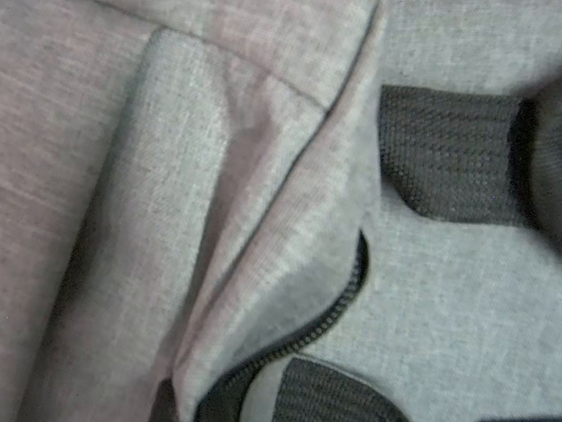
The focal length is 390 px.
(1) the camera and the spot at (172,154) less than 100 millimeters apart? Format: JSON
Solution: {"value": true}
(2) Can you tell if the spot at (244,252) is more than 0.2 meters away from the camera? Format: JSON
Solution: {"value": false}
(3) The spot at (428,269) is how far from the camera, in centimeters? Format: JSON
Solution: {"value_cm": 12.3}
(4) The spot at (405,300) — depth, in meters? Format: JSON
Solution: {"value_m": 0.124}
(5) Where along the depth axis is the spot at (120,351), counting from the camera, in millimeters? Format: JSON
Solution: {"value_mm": 94}
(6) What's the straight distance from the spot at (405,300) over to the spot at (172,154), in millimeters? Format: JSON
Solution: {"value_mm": 78}
